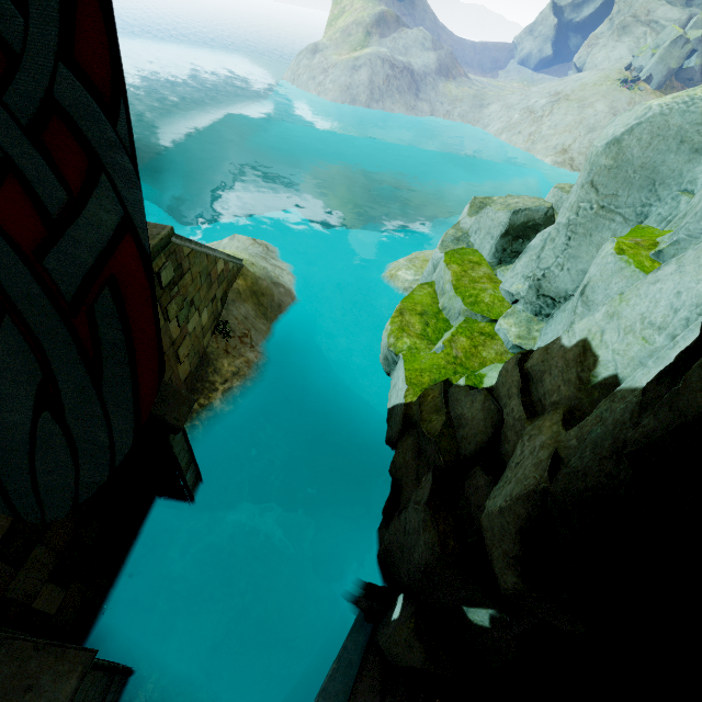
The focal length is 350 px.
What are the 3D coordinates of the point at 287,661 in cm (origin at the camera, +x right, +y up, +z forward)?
(-119, -589, 665)

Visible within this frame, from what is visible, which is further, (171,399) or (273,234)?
(273,234)

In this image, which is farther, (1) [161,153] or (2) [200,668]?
(1) [161,153]

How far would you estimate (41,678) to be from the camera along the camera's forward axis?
12.0 feet

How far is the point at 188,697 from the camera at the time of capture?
598 centimetres

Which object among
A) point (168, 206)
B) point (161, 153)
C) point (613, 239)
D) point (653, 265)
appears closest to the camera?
point (653, 265)

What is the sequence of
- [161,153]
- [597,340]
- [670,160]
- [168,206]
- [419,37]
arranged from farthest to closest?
[419,37] > [161,153] > [168,206] > [670,160] > [597,340]

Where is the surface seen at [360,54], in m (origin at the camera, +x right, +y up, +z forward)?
(1.07, 34.21, 40.47)

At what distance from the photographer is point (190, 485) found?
25.2 ft

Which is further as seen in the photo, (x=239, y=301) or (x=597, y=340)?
(x=239, y=301)

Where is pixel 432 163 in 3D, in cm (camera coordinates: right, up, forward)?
(845, 1933, 3628)

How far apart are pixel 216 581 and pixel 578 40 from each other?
7878cm

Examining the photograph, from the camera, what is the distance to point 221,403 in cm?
986

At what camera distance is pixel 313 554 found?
315 inches

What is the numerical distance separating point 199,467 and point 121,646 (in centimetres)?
320

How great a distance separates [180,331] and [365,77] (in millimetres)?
44030

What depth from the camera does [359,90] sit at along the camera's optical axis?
39.6 meters

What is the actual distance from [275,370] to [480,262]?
23.5 feet

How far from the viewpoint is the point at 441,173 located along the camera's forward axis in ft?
115

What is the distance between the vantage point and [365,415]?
35.9 ft

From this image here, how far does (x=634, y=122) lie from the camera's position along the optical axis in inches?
245

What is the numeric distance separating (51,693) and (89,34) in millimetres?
5732

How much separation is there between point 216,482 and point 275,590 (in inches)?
110
